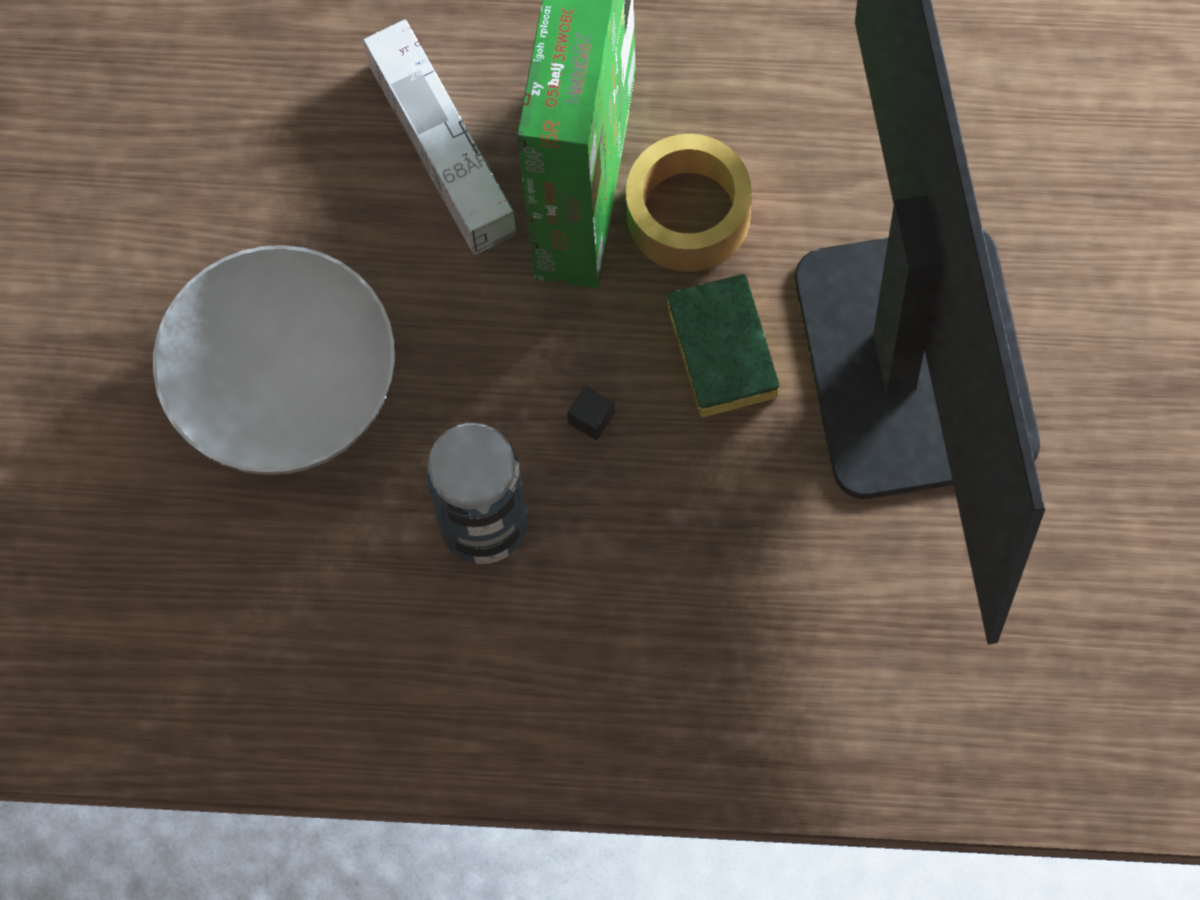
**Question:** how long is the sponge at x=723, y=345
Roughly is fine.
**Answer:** 0.1 meters.

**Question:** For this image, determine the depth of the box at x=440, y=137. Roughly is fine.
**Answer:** Approximately 2.5 meters.

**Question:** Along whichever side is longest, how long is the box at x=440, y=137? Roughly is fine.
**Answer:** Maybe 0.2 meters.

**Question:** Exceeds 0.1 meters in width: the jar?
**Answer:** no

